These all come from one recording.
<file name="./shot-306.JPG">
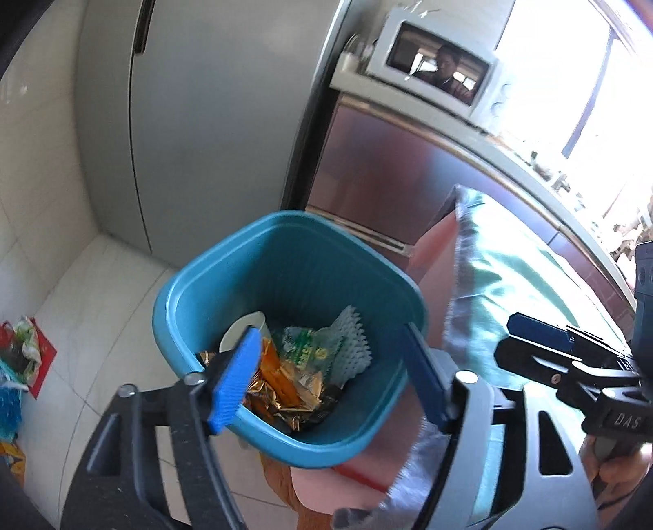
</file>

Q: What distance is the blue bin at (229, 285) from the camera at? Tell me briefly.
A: 9.6in from the camera.
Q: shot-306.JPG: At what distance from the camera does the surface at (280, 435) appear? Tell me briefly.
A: Approximately 4.8in.
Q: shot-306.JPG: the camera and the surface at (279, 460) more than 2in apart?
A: yep
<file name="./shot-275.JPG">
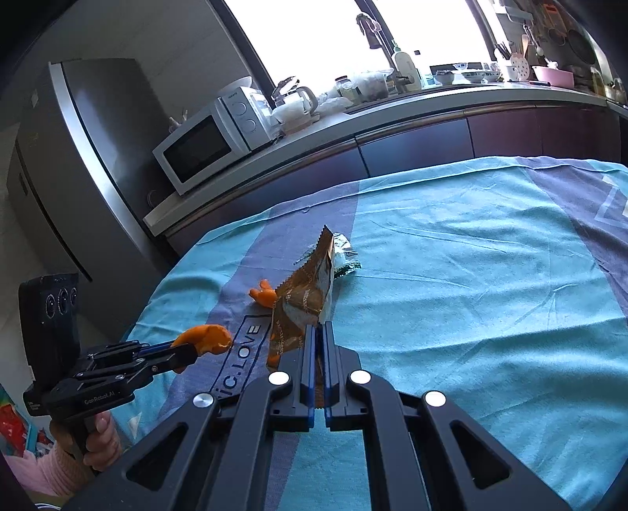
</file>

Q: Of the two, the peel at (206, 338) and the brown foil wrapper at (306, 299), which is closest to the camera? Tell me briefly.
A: The brown foil wrapper, it seems.
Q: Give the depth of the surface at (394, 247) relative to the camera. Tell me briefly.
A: The surface at (394, 247) sits about 9.1in away.
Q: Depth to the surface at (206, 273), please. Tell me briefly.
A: It's 14.4in away.
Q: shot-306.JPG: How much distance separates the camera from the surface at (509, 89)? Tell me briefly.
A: Close to 18.0in.
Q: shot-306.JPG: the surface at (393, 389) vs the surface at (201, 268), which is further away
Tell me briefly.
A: The surface at (201, 268) is the farther one.
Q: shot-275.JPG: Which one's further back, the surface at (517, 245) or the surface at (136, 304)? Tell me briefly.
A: The surface at (136, 304) is the farther one.
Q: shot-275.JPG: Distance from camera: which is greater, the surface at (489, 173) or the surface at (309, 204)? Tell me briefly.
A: That's the surface at (309, 204).
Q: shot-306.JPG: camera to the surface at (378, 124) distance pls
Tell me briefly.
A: Close to 19.2in.
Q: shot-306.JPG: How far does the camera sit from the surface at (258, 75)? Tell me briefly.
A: Somewhere near 14.6in.
